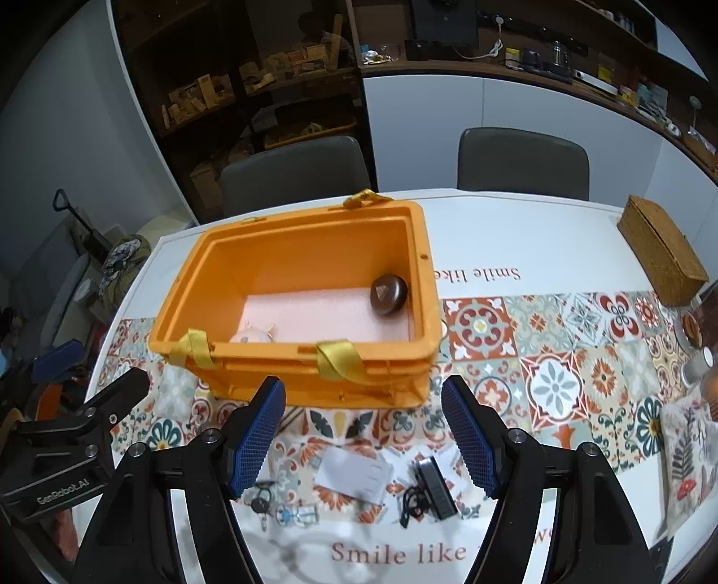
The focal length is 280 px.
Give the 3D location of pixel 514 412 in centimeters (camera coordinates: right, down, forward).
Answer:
(18.4, 12.4, 28.3)

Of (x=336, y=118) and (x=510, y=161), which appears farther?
(x=336, y=118)

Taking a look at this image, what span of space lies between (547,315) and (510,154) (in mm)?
394

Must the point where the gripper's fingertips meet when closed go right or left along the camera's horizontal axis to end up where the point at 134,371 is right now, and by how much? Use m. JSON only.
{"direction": "left", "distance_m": 0.126}

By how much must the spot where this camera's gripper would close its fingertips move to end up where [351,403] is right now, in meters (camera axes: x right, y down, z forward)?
(-0.014, 0.072, 0.178)

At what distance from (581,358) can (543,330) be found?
0.074 m

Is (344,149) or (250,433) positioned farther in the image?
(344,149)

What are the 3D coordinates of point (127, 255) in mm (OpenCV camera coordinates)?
(-1200, -273, 1008)

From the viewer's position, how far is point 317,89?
110.0 centimetres

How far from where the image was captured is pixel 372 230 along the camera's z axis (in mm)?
321

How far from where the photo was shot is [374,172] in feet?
3.021

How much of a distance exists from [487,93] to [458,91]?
0.351 ft

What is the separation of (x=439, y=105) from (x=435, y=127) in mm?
85

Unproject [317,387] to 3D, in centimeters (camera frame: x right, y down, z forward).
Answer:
(-5.2, 8.8, 30.2)

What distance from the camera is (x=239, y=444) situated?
0.241ft

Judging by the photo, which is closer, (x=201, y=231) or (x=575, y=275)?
(x=575, y=275)

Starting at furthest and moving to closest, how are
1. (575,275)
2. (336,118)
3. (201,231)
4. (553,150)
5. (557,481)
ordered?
(336,118)
(201,231)
(553,150)
(575,275)
(557,481)

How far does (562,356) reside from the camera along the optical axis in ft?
1.017

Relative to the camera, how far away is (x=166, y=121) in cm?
73.7

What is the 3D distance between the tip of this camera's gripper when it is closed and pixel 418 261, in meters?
0.147

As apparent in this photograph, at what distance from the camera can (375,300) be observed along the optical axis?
360 millimetres

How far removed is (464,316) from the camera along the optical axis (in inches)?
14.63

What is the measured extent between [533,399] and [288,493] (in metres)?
0.319

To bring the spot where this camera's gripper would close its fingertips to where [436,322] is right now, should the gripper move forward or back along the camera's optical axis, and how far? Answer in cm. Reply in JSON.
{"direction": "forward", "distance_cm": 7.5}

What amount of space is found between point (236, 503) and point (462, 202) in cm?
65.5

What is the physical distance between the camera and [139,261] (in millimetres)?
1022

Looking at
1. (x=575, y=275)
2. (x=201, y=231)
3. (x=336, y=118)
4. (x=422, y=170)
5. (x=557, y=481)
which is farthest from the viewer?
(x=336, y=118)
